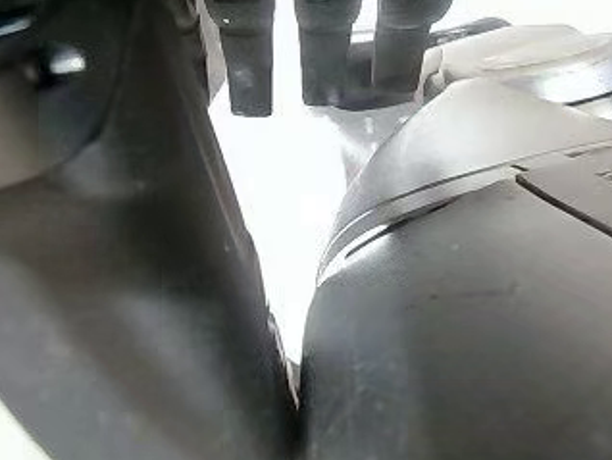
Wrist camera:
- Has the spot at pixel (101, 120) got more than 0.022 metres of space between it and the camera? Return a boolean.
- true
- Guess how far the spot at pixel (351, 33) is from the lens. Roughly is fine. Answer in a sentence.
- The distance from the camera to the spot at pixel (351, 33) is 0.14 metres.
- whats closer to the camera the spot at pixel (360, 459) or the spot at pixel (349, 4)
Answer in a sentence.
- Measured from the camera, the closer of the spot at pixel (360, 459) and the spot at pixel (349, 4) is the spot at pixel (360, 459).
- Estimate the camera's range to the spot at pixel (256, 364). Roughly is fine. Answer in a sentence.
- The spot at pixel (256, 364) is at a depth of 0.07 metres.
